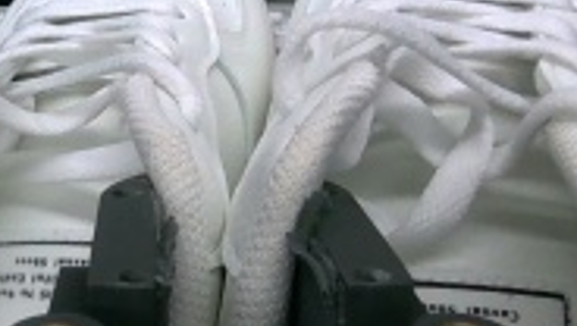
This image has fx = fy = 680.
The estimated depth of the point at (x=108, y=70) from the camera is 16.0 centimetres.
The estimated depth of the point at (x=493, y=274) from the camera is 13.9 centimetres.
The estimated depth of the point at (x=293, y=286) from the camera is 10.0 centimetres.
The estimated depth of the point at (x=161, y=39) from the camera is 16.6 centimetres.
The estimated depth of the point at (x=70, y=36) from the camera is 16.7 centimetres.
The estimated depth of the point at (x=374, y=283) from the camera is 8.2 centimetres.
